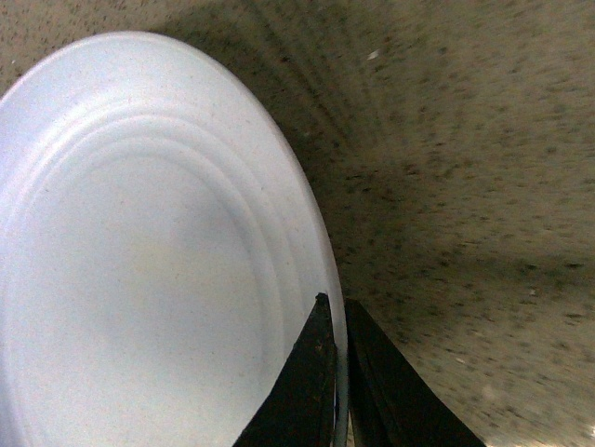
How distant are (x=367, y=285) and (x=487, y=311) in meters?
0.04

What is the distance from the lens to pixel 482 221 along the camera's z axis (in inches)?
4.69

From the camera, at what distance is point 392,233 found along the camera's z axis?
0.414 ft

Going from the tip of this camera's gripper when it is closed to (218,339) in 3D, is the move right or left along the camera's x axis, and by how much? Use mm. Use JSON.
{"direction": "left", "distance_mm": 35}

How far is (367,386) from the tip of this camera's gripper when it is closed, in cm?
3.3

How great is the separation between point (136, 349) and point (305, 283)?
77mm

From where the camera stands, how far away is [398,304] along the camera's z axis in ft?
0.41

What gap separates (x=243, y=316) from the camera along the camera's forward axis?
12.5 centimetres

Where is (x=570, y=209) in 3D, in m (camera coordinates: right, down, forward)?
(0.083, -0.005, 0.111)

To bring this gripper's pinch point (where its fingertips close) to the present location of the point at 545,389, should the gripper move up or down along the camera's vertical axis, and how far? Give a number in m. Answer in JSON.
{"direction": "down", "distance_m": 0.026}

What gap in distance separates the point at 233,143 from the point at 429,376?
0.331 ft

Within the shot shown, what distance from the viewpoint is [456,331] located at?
12.0 centimetres

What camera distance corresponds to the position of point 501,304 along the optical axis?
11.6 centimetres

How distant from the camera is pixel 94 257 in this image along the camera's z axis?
15.5 cm

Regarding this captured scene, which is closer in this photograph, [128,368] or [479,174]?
[479,174]

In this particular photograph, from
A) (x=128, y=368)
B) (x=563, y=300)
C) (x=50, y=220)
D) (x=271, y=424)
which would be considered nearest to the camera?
(x=271, y=424)

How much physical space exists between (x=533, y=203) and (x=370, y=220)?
0.05 m

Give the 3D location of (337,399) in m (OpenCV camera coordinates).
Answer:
(0.009, 0.039, 0.083)

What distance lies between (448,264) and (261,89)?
9.6 cm

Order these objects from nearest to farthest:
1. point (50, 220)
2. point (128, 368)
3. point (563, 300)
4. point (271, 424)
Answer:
1. point (271, 424)
2. point (563, 300)
3. point (128, 368)
4. point (50, 220)

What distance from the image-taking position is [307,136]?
138 millimetres

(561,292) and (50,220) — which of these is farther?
(50,220)

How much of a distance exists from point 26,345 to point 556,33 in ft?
0.79

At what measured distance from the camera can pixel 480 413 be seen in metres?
0.12

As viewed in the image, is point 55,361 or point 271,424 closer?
point 271,424

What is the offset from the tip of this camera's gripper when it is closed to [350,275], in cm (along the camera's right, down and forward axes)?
(1.0, -0.6, 2.8)

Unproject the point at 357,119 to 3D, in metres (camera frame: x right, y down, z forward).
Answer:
(0.021, -0.039, 0.133)
